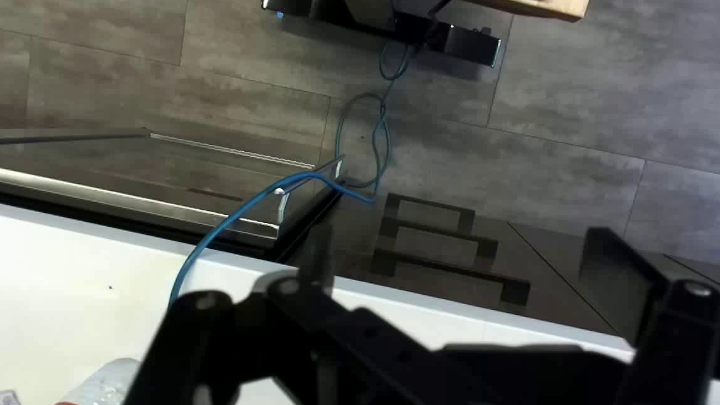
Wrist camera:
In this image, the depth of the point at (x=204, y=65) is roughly 1.26 m.
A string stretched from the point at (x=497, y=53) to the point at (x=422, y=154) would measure 0.32 m.
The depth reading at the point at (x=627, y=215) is 1.23 m.
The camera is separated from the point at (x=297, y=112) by 1.25 m.
